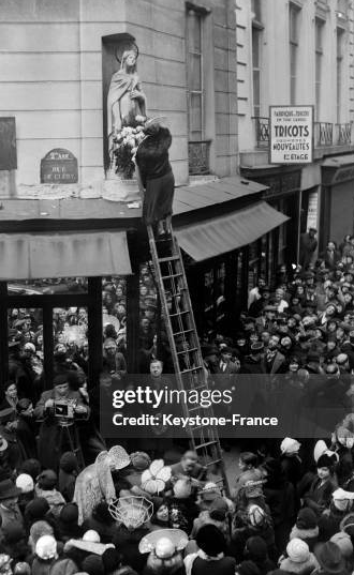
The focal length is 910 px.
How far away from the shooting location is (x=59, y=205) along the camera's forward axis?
39.1ft

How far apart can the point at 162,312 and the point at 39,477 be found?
442 cm

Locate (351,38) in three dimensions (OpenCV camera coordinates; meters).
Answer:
(5.35, -7.68, 28.17)

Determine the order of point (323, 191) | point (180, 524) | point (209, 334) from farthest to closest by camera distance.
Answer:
point (323, 191) > point (209, 334) > point (180, 524)

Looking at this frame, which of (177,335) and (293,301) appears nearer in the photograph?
(177,335)

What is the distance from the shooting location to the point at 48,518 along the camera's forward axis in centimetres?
721

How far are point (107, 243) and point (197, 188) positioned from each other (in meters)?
2.96

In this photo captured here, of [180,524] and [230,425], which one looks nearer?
[180,524]

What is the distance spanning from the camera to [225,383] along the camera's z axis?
11.6m

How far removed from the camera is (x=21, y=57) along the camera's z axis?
11869 millimetres

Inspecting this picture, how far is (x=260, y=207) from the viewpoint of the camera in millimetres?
17049

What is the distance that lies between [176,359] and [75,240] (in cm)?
208

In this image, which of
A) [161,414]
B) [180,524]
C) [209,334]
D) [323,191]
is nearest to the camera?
[180,524]

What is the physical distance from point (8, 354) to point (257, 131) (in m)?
8.73

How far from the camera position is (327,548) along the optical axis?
21.1 feet

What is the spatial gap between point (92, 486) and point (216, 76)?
9.30 meters

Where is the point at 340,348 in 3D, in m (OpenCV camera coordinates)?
(2.23, 0.83, 12.43)

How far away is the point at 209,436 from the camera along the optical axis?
35.0ft

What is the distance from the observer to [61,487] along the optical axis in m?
8.35

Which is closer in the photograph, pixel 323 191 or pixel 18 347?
pixel 18 347

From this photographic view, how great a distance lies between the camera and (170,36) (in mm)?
13357

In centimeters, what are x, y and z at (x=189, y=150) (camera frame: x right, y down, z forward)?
(20, -218, 1454)

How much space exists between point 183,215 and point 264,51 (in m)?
8.32
